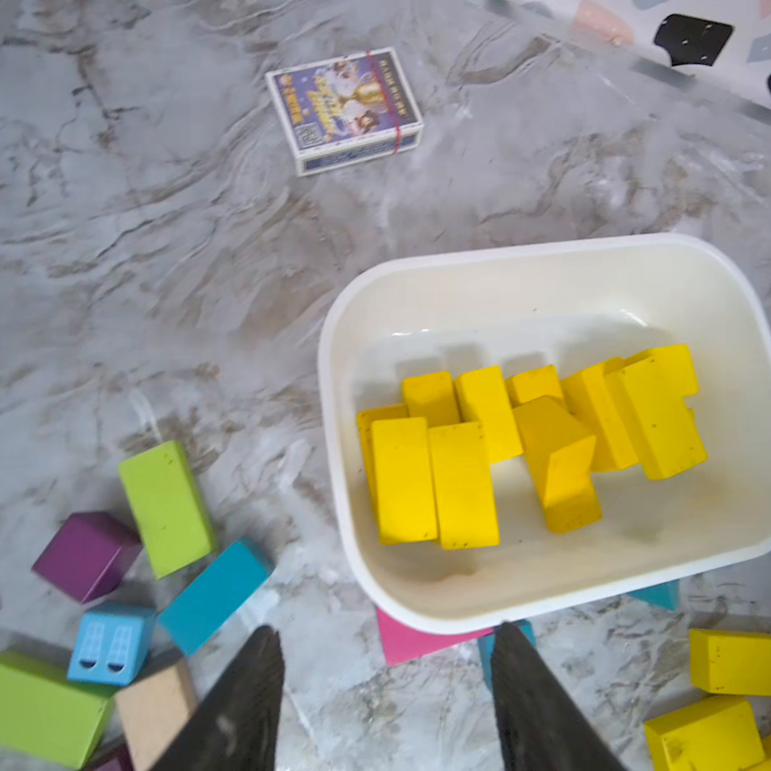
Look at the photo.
sideways move needed to align with the white bin at 574,303?
[A] right: 11.8 cm
[B] left: 11.8 cm
A
Where's the tan block at 154,705 relative to you, gripper frame, all three ways?
[A] left: 11.1 cm, up: 12.4 cm, forward: 6.0 cm
[B] right: 11.1 cm, up: 12.4 cm, forward: 6.0 cm
[C] right: 11.1 cm, down: 12.4 cm, forward: 6.0 cm
[D] left: 11.1 cm, down: 12.4 cm, forward: 6.0 cm
D
Quick sanity check: is the pink block at 407,644 closer than 10 cm to the end effector tips?
[A] No
[B] Yes
A
How far is the white bin at 574,303 in front of your fingers, counting only the direction they point?
[A] 21.0 cm
[B] 11.8 cm
[C] 37.3 cm
[D] 6.6 cm
A
Would moving the gripper 20 cm in its pointing direction leave it still before the teal block at 201,608?
[A] Yes
[B] No
B
